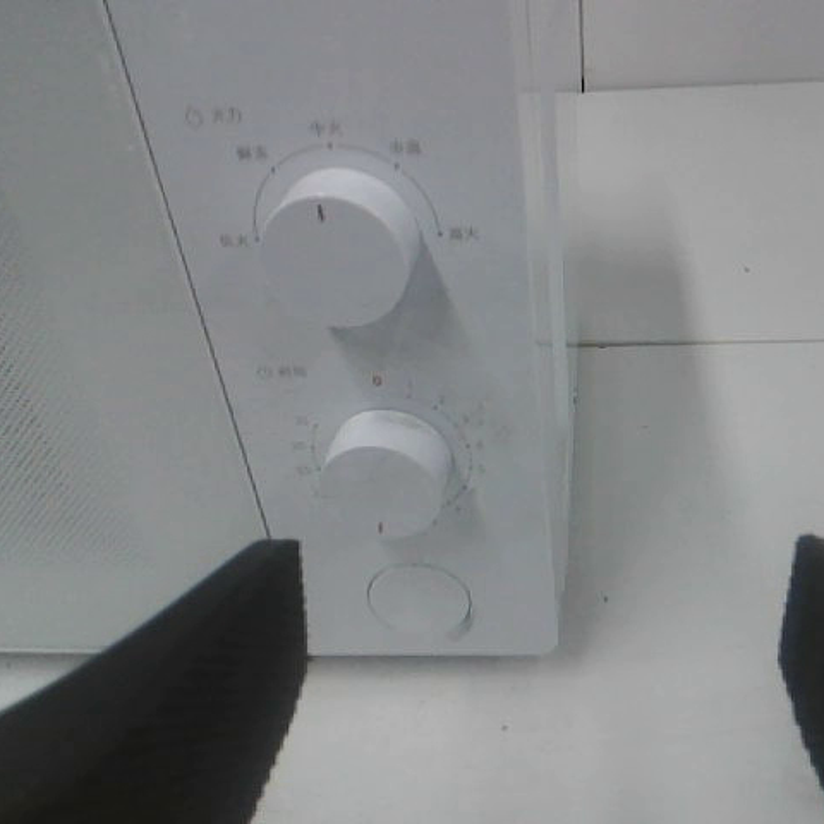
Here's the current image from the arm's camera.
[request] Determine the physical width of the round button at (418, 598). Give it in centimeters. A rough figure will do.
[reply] 4 centimeters
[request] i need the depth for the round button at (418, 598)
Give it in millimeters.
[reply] 299 millimeters.
